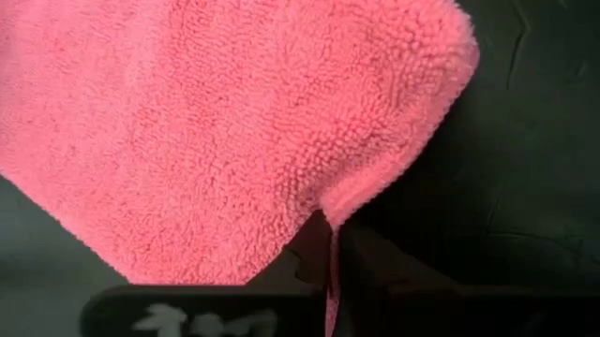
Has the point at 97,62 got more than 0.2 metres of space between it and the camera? No
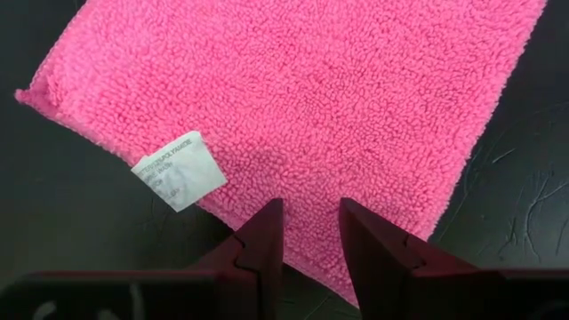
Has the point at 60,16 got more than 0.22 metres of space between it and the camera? No
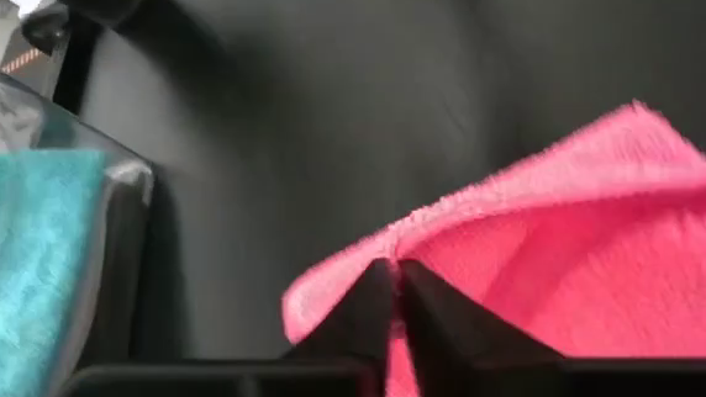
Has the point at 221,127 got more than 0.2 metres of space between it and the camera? Yes
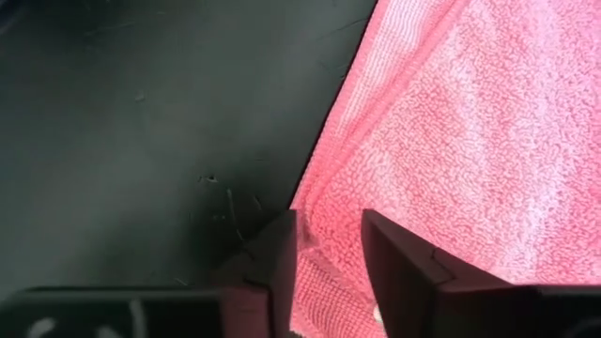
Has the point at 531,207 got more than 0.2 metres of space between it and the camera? No
